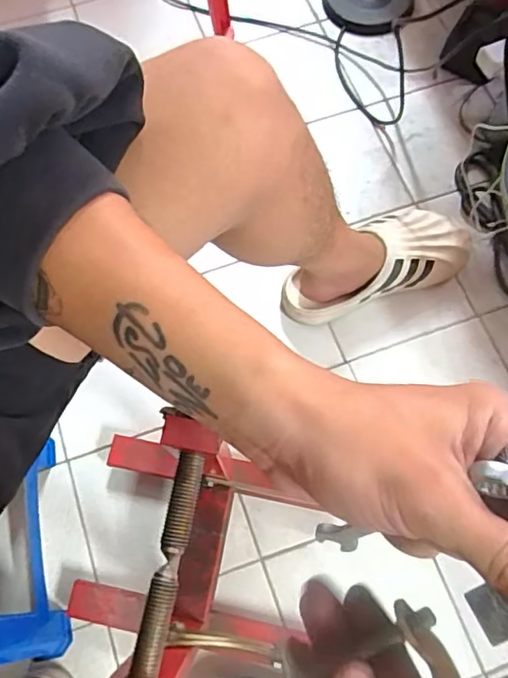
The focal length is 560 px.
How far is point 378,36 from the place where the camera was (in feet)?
3.480

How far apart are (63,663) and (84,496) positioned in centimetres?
19.4

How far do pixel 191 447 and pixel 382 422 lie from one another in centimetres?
18.7

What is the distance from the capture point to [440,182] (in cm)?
93.8

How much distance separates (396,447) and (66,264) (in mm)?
152

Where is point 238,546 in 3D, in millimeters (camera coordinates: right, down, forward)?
(-21, 265, 713)

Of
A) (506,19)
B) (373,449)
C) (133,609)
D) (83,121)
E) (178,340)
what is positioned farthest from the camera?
(506,19)

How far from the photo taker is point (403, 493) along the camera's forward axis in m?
0.191

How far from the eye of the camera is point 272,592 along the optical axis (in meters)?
0.709

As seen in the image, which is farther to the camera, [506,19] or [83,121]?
[506,19]

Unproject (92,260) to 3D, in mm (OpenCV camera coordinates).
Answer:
(-69, -33, 235)

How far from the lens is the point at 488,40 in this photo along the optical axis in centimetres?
75.7

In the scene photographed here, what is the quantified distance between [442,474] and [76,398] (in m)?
0.648

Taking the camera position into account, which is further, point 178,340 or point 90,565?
point 90,565

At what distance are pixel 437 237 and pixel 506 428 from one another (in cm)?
64.4

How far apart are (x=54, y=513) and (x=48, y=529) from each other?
20 mm

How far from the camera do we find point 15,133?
214mm

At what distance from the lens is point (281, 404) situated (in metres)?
0.214

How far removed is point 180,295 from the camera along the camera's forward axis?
229mm

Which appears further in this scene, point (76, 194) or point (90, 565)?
point (90, 565)

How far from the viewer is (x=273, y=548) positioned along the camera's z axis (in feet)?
2.371

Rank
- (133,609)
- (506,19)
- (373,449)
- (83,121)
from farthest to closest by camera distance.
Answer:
(506,19)
(133,609)
(83,121)
(373,449)

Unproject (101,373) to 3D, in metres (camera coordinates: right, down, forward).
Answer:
(-0.214, 0.049, 0.775)
